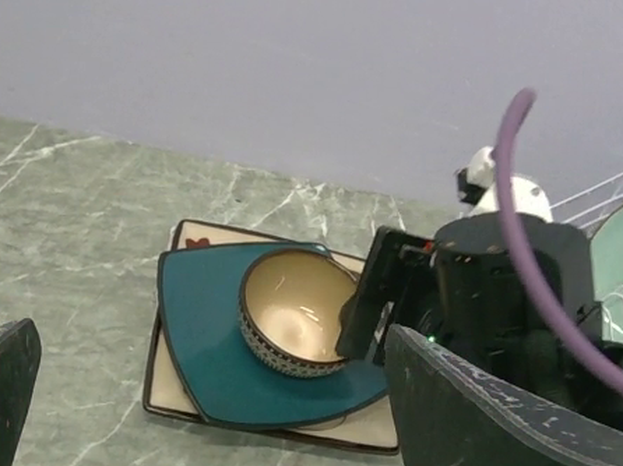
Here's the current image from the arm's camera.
**Is 60 centimetres more than the distance from the fingertips to the teal plate at (246, 398)? Yes or no?**
Yes

**how far left or right do the fingers have to go to be in line with the bowl at (295, 283)
A rough figure will do. Spell it out.**
Right by six centimetres

**Need depth of the bowl at (295, 283) from the camera. A rough figure will do. Spell it out.**
Fifty-one centimetres

